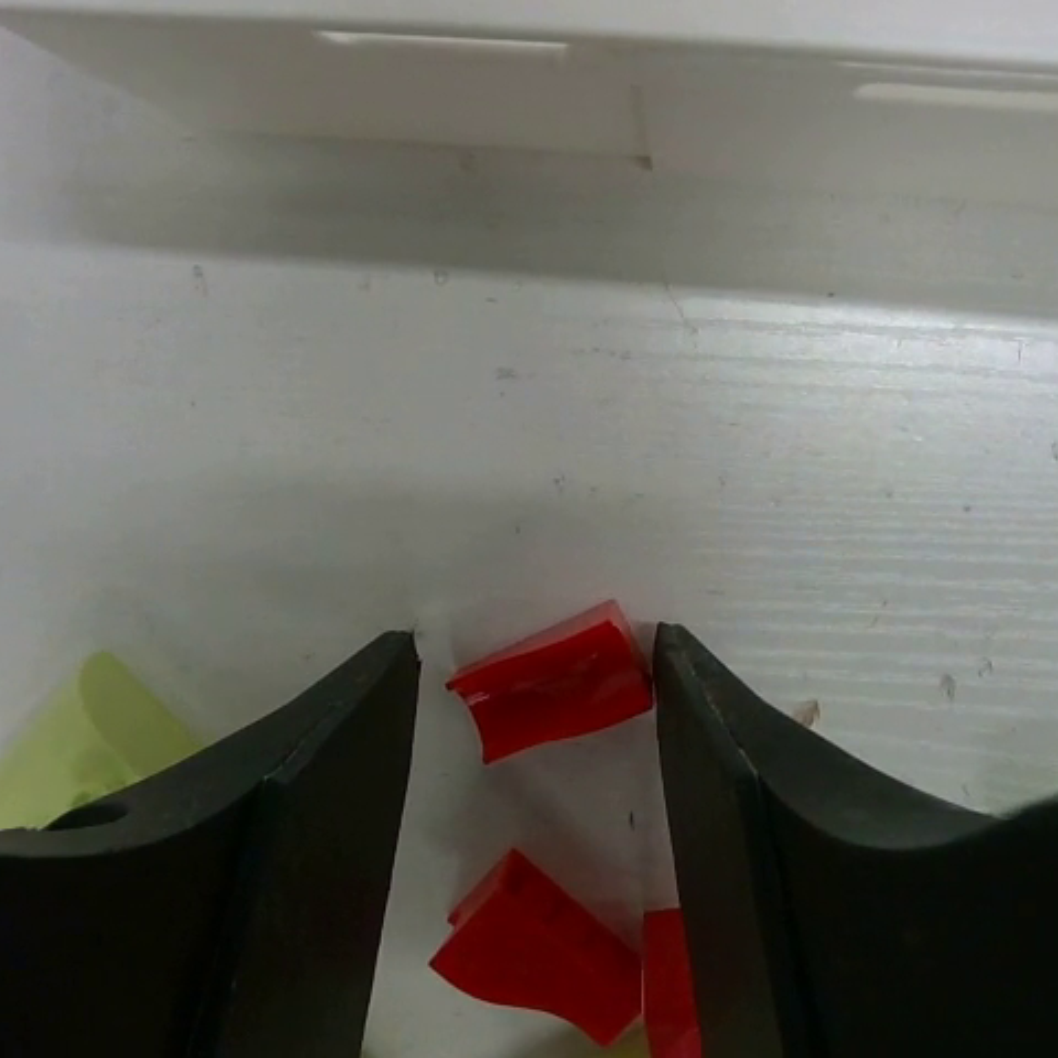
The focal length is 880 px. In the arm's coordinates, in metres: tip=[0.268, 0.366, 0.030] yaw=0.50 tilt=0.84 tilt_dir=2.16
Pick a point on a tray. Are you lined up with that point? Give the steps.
Tray: pixel (737, 65)
Spot straight below the gripper: (533, 647)
Error right in the image ≈ 0.029 m
Error up in the image ≈ 0.070 m
Image right, in the arm's axes = (cos(yaw), sin(yaw)) = (cos(0.50), sin(0.50)) = (0.878, 0.479)
Image up, in the arm's axes = (-sin(yaw), cos(yaw)) = (-0.479, 0.878)
Move = error right × image right + error up × image up = 0.029 × (0.878, 0.479) + 0.070 × (-0.479, 0.878) = (-0.008, 0.075) m
Goal = tip + move = (0.268, 0.366) + (-0.008, 0.075) = (0.260, 0.441) m
Distance to move = √((-0.008)² + 0.075²) = 0.075 m
Lined up (within 0.02 m)? 0.075 ≥ 0.02, so no
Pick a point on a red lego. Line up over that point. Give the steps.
Red lego: pixel (549, 682)
Spot straight below the gripper: (533, 647)
Error right in the image ≈ 0.003 m
Error up in the image ≈ -0.005 m
Image right, in the arm's axes = (cos(yaw), sin(yaw)) = (cos(0.50), sin(0.50)) = (0.878, 0.479)
Image up, in the arm's axes = (-sin(yaw), cos(yaw)) = (-0.479, 0.878)
Move = error right × image right + error up × image up = 0.003 × (0.878, 0.479) + (-0.005) × (-0.479, 0.878) = (0.005, -0.003) m
Goal = tip + move = (0.268, 0.366) + (0.005, -0.003) = (0.273, 0.363) m
Distance to move = √(0.005² + (-0.003)²) = 0.006 m
Lined up before the move (within 0.02 m)? 0.006 < 0.02, so yes
